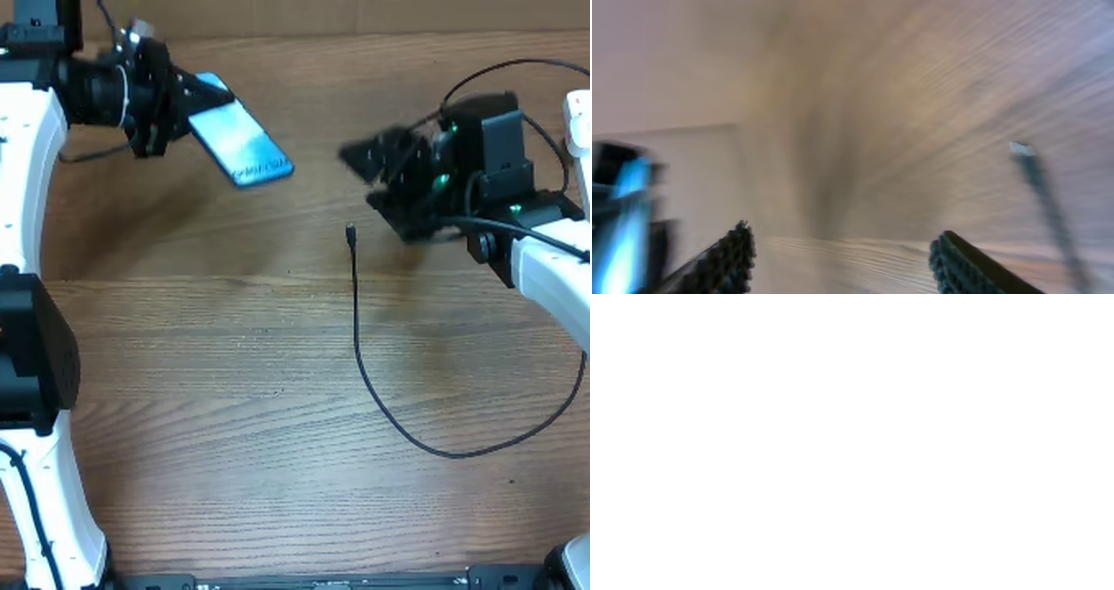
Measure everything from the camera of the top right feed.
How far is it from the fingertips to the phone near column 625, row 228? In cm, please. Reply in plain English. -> From the fingertips, the distance to the phone near column 625, row 228 comes to 16 cm.
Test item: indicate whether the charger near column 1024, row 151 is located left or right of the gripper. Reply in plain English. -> The side of the gripper that the charger near column 1024, row 151 is on is the right.
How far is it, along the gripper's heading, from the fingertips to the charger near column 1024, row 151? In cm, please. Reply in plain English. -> Looking down the gripper's axis, the fingertips are behind the charger near column 1024, row 151 by 9 cm.
